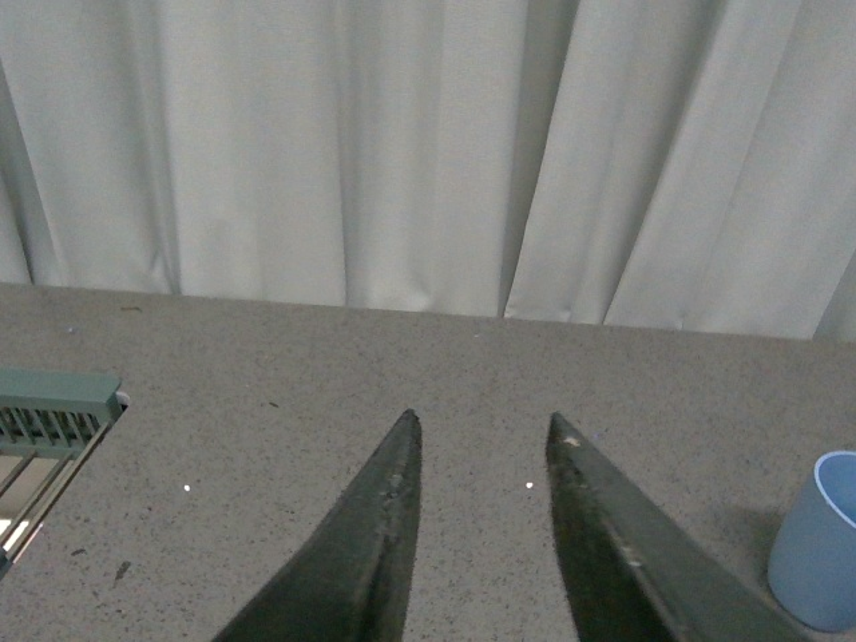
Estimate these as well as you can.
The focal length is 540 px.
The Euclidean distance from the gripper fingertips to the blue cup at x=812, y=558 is 0.354 m.
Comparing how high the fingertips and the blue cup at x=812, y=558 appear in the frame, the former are higher.
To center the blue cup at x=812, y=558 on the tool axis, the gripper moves 0.234 m to the right and 0.227 m down.
